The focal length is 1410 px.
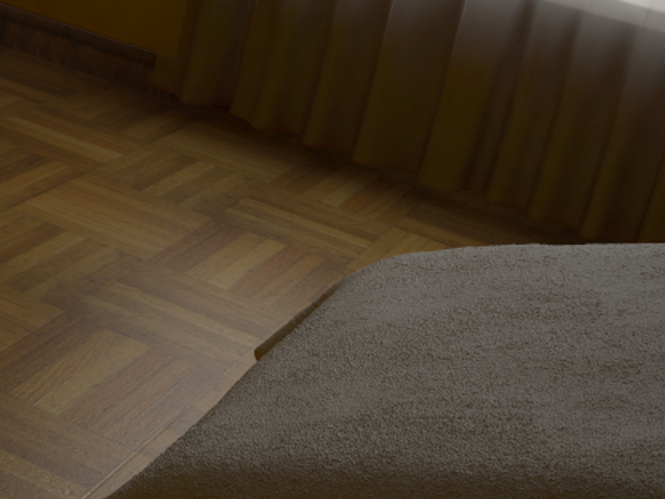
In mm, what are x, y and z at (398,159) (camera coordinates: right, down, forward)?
(133, -184, 2886)

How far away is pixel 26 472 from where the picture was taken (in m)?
1.65

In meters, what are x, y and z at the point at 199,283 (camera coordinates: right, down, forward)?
(-0.21, 0.05, 2.25)

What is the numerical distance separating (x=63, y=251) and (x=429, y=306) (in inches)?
41.3

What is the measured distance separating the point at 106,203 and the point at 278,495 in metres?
1.52

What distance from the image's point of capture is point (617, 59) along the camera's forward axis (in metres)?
2.68

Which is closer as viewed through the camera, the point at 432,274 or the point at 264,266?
the point at 432,274

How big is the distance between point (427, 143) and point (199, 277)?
0.73 m

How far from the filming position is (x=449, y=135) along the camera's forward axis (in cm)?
279

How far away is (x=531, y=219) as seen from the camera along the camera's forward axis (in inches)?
114

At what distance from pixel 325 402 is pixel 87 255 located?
1202 millimetres

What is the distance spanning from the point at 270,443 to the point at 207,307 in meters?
1.14

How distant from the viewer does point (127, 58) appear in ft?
10.2

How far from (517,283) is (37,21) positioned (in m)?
2.07

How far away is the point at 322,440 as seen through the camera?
1.04 meters

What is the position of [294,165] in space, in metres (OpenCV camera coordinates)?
(-0.08, -0.17, 2.88)

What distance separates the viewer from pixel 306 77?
2902 millimetres

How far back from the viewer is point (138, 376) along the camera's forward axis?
1925 millimetres

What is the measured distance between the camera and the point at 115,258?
2.26 metres

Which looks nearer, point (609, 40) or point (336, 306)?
point (336, 306)

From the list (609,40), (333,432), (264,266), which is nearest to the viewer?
(333,432)

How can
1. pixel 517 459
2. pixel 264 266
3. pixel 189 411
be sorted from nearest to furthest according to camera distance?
pixel 517 459
pixel 189 411
pixel 264 266
